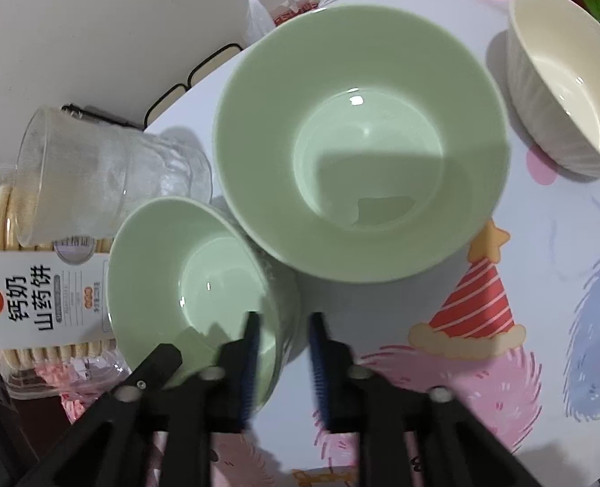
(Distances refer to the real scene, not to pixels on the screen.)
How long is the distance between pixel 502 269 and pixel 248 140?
0.489 feet

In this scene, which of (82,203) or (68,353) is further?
(68,353)

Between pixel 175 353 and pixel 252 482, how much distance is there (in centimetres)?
16.3

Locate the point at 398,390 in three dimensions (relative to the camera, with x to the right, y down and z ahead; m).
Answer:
(0.031, 0.045, 0.072)

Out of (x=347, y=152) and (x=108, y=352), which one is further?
(x=108, y=352)

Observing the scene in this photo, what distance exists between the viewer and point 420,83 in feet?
0.359

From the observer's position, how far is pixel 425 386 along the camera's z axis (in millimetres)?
136

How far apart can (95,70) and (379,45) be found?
2.730 ft

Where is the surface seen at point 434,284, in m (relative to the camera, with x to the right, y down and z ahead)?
(0.073, 0.021, 0.135)

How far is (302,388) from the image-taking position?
0.530 feet

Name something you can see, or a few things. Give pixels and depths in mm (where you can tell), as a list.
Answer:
- small green bowl (188, 279): 177 mm
- larger green bowl (362, 150): 145 mm
- cream bowl (576, 83)

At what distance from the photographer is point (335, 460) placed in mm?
154

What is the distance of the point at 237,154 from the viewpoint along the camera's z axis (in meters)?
0.114

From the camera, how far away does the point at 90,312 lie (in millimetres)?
180

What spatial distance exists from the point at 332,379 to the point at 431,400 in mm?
33

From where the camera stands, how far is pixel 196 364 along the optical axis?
0.524 feet

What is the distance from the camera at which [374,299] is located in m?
0.146

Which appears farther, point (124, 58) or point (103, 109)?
point (103, 109)
